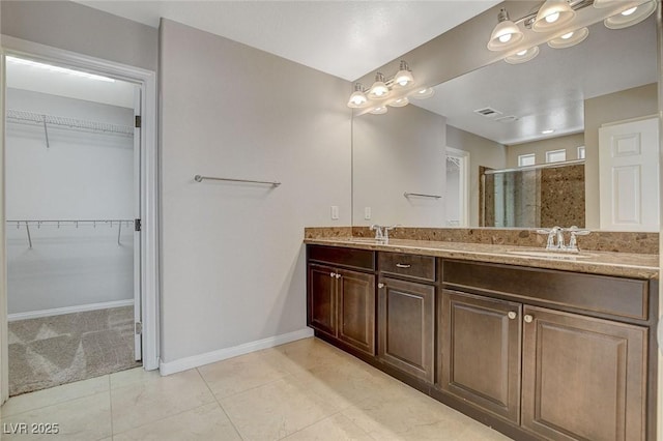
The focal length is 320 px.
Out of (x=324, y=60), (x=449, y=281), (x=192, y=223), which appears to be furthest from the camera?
(x=324, y=60)

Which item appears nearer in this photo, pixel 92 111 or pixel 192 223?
pixel 192 223

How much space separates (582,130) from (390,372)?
1.77 m

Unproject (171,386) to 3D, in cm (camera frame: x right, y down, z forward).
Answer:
(-97, 101, 196)

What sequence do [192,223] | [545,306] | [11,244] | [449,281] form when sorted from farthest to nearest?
1. [11,244]
2. [192,223]
3. [449,281]
4. [545,306]

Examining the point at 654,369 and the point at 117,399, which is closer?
the point at 654,369

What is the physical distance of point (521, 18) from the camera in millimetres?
1853

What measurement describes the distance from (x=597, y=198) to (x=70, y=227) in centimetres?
455

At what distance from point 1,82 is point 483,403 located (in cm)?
295

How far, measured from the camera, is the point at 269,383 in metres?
1.99

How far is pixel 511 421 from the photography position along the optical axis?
4.66ft

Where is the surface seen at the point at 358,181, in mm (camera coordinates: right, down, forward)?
(256, -362, 3010)

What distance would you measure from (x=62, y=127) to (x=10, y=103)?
42 cm

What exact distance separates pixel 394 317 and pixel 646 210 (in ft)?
4.36

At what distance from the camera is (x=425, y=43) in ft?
7.89

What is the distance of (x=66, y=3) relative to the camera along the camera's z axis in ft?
6.23

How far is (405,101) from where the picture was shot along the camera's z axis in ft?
8.54

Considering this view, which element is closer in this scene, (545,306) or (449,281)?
(545,306)

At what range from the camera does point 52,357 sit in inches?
90.8

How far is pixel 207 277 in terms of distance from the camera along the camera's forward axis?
227 centimetres

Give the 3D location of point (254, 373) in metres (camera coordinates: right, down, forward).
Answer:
(-0.51, 1.01, 2.13)

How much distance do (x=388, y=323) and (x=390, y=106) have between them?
178 centimetres

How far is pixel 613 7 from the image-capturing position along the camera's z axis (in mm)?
1564
